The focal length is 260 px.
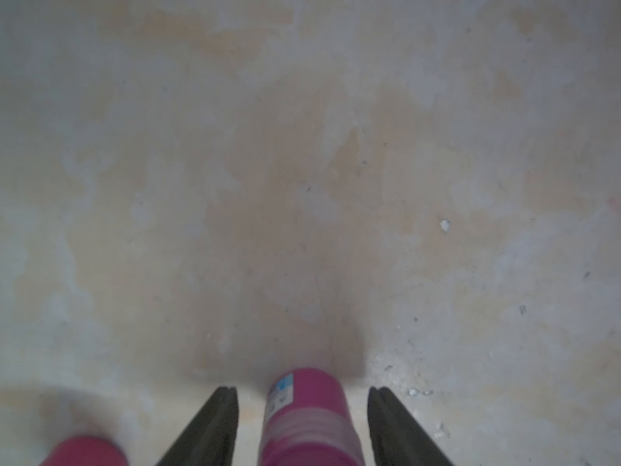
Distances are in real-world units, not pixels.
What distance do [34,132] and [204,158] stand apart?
0.185 ft

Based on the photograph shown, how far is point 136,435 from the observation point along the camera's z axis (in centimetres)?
9.9

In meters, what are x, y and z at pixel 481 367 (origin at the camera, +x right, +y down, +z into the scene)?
(0.066, 0.049, 0.105)

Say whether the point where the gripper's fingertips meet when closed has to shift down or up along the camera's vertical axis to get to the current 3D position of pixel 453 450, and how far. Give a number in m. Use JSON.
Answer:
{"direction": "down", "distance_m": 0.031}

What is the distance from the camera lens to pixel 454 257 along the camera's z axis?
0.321 feet

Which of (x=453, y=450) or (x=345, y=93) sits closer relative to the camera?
(x=345, y=93)

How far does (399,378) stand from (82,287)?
12.5cm

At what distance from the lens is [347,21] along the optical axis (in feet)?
0.279

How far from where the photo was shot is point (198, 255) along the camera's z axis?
0.091 m

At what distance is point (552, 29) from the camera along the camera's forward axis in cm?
9.0

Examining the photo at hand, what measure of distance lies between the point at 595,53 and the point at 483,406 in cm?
12.2

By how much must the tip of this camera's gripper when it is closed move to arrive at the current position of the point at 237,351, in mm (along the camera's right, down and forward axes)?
(-22, -12, 4)

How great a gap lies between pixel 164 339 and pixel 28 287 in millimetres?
52

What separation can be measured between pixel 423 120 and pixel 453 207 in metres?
0.030

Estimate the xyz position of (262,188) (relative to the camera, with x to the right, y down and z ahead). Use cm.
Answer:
(-1.7, -1.4, 9.0)

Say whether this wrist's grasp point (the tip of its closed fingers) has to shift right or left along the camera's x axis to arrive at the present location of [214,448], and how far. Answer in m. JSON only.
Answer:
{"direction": "left", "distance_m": 0.020}

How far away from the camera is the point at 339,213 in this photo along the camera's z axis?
0.093 m

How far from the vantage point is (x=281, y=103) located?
0.087 metres

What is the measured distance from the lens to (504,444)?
0.362 ft

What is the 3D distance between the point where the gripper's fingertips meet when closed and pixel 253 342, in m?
0.022

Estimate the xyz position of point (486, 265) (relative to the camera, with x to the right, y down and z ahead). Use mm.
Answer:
(63, 11, 99)

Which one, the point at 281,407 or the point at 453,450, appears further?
the point at 453,450

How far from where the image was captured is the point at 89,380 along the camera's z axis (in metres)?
0.094

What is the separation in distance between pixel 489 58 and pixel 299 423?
125 mm

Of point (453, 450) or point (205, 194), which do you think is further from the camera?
point (453, 450)
